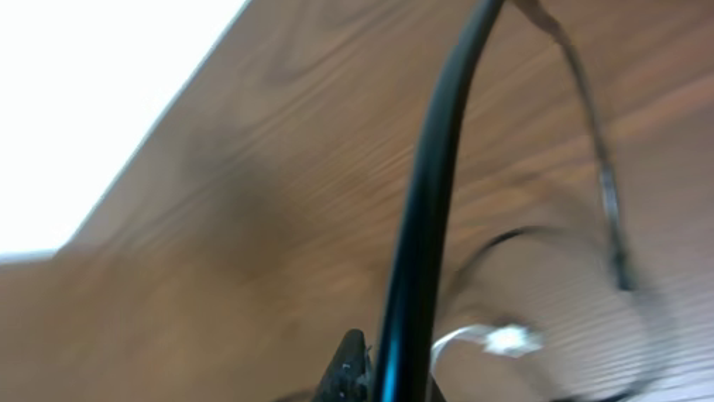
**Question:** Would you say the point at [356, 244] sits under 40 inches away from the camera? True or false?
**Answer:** true

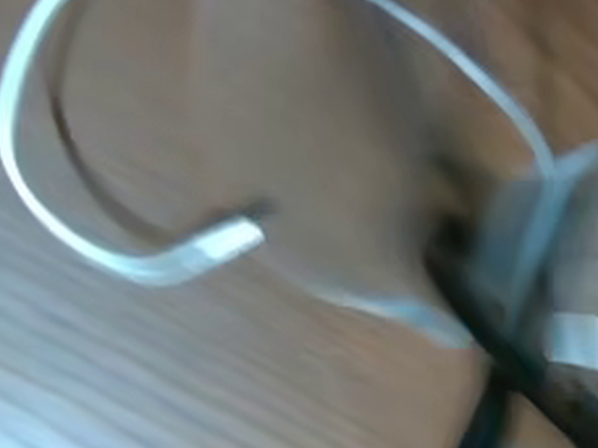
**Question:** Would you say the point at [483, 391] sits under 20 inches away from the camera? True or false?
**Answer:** true

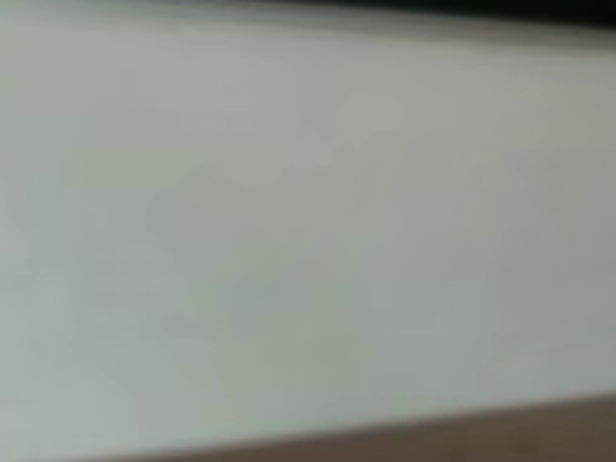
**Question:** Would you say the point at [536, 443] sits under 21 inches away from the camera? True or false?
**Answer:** false

